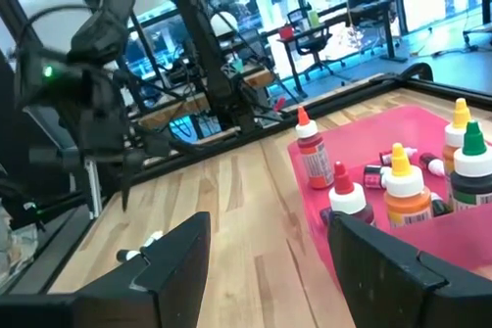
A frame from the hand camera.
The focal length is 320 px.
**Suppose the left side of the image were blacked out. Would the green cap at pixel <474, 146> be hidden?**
No

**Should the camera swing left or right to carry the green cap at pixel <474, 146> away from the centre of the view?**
Left

